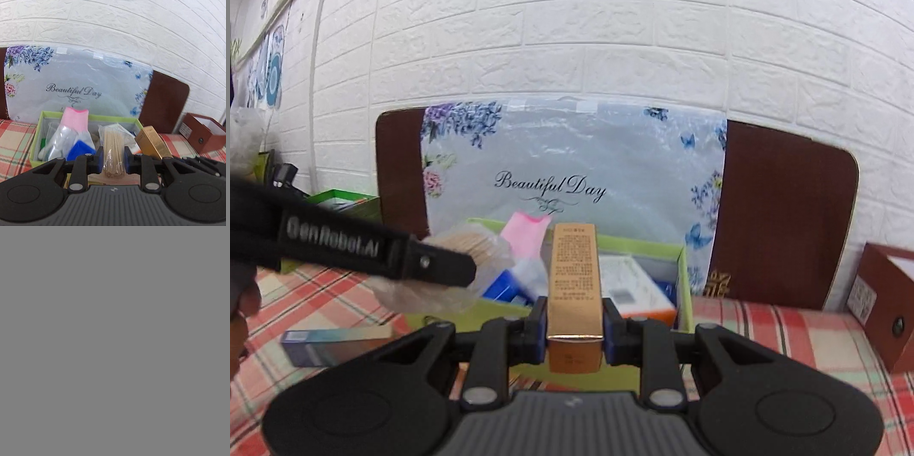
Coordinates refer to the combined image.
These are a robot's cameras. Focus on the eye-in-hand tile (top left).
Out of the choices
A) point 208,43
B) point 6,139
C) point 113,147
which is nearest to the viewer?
point 113,147

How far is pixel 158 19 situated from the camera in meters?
0.325

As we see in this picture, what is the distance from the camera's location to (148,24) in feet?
1.090

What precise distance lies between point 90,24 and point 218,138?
65.4 cm

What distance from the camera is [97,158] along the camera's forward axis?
10.3 centimetres

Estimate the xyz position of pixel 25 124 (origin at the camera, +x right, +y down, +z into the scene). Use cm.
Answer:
(-29.1, 3.6, 35.7)

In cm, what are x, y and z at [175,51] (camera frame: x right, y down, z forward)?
(22.5, -22.6, 39.3)

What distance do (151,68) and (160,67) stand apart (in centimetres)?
4.3

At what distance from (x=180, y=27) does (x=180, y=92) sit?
0.850 ft

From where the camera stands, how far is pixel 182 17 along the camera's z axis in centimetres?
32.8

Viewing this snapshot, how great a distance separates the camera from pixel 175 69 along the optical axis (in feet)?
1.404

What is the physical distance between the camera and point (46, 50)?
29.4 centimetres

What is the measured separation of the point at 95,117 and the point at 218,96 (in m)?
0.697

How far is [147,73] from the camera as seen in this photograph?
393 mm

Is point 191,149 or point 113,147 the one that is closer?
point 113,147

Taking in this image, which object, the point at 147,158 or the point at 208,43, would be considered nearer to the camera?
the point at 147,158

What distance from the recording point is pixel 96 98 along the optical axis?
1.293 feet
